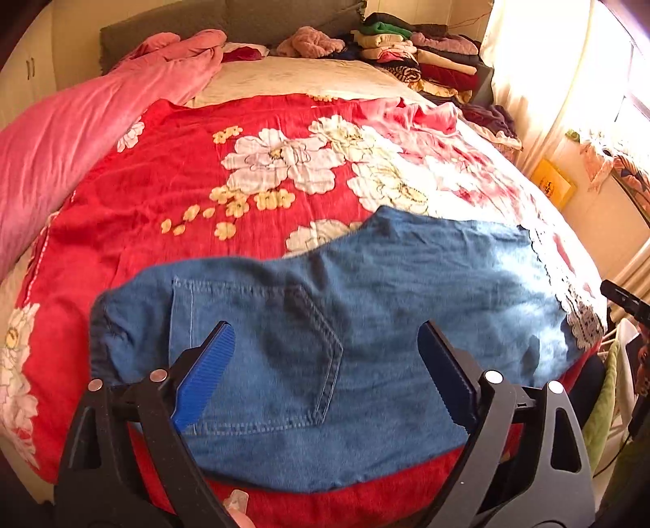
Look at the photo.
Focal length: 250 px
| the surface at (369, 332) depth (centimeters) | 18.1 |
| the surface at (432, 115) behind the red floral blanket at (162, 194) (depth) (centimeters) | 21.9 |
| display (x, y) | not visible |
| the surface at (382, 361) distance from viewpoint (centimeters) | 17.0 |
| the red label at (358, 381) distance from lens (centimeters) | not visible |
